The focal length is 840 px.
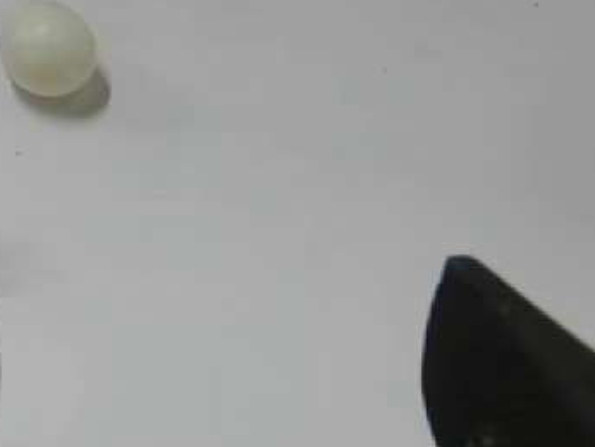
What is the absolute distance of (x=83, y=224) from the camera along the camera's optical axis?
15.22 inches

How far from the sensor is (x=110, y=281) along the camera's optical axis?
0.371 m

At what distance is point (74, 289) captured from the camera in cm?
36.6

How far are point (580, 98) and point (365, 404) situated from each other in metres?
0.214

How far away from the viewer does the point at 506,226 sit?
410mm

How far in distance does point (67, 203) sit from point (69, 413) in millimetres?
103

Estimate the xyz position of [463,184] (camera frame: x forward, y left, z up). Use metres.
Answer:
(0.421, -0.081, 0.019)

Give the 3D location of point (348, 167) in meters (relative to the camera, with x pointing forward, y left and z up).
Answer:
(0.420, -0.025, 0.028)

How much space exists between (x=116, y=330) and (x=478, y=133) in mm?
210

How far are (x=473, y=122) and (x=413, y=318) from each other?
0.398ft

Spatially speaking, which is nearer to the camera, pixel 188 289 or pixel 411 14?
pixel 188 289

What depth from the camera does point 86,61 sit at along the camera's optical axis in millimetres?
400

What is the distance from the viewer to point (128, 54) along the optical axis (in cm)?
45.1

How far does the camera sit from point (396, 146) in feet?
1.411

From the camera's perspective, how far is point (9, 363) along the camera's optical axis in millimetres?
343

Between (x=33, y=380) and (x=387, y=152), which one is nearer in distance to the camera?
(x=33, y=380)

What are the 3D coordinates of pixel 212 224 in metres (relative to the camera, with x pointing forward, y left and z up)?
(0.394, 0.040, 0.000)

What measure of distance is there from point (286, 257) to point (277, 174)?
0.047m

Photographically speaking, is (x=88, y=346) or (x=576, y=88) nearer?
(x=88, y=346)

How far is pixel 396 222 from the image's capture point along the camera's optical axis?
40.5cm

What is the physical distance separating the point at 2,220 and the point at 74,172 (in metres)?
0.042
